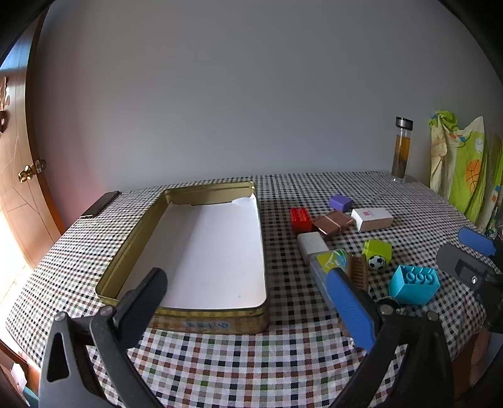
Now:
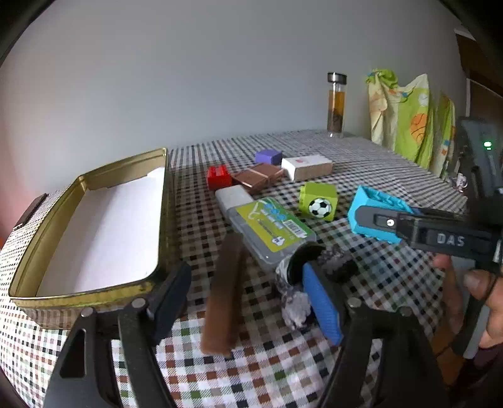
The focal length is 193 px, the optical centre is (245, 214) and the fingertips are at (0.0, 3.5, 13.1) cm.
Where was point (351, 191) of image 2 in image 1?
[404, 246]
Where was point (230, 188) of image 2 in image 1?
[310, 234]
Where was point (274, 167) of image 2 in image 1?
[345, 216]
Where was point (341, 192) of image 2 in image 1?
[396, 247]
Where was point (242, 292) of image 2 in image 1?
[311, 320]
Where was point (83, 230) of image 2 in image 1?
[170, 242]
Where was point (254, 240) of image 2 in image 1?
[327, 284]
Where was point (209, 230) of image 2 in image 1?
[290, 267]
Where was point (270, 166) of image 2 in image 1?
[342, 215]
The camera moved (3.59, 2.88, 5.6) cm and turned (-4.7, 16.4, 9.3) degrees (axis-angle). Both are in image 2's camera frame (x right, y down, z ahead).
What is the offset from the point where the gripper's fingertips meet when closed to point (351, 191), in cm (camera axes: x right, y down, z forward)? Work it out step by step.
Same point in image 1: (404, 246)
Lens distortion: too large to triangulate
Depth by eye: about 25.9 cm
Right of the camera: about 16.1 cm
Down from the camera: about -3.5 cm
Offset = (right, down, depth) - fingertips = (16.1, -3.5, 25.9) - (0.0, 3.5, 13.1) = (16.1, -7.0, 12.8) cm
Is that point where the fingertips would close? no
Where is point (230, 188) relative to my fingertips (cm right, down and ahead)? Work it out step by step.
Same point in image 1: (310, 234)
Lens distortion: too large to triangulate
Depth by eye: about 23.2 cm
Right of the camera = (x - centre x) * depth / focal length = (230 - 245) * 23.2 / 193 = -1.8 cm
Down from the camera = (y - centre y) * depth / focal length = (188 - 214) * 23.2 / 193 = -3.1 cm
Offset = (right, down, depth) - fingertips = (-1.8, -3.1, 23.2) - (0.0, 3.5, 13.1) = (-1.8, -6.6, 10.1) cm
Is that point where the fingertips would close? no
